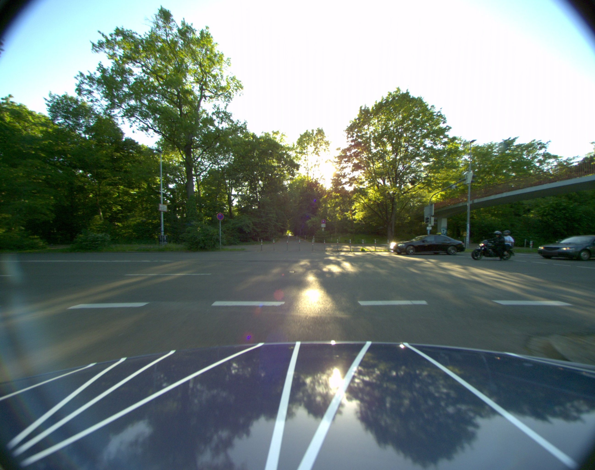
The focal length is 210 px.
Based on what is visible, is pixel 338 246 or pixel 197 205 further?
pixel 197 205

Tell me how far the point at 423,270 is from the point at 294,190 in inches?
2138

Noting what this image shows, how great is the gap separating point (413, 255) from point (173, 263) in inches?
575

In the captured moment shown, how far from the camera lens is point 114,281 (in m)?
6.94

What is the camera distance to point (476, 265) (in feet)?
32.3

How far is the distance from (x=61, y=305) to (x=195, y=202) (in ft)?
70.7

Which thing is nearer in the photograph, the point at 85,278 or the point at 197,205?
the point at 85,278

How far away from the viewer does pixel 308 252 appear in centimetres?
1652

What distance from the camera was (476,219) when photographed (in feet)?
97.2

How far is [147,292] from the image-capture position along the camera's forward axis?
18.7ft

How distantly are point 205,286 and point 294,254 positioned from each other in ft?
32.8

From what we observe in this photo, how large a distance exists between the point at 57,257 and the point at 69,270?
7.24 metres

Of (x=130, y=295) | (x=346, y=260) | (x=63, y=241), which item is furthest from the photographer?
(x=63, y=241)

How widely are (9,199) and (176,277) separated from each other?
21.7 metres

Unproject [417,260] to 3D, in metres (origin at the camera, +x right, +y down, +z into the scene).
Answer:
(6.30, 1.24, 11.12)

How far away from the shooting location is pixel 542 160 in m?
45.9

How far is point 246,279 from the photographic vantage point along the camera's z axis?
23.6 ft

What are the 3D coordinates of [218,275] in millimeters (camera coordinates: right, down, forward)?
(-2962, 1422, 7736)

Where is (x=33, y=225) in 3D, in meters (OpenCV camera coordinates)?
(-32.15, -1.38, 25.30)

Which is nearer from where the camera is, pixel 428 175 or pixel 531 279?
pixel 531 279

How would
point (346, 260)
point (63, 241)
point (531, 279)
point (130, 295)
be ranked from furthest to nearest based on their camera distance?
point (63, 241), point (346, 260), point (531, 279), point (130, 295)

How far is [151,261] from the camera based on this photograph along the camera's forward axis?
36.9ft

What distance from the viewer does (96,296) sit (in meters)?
5.43
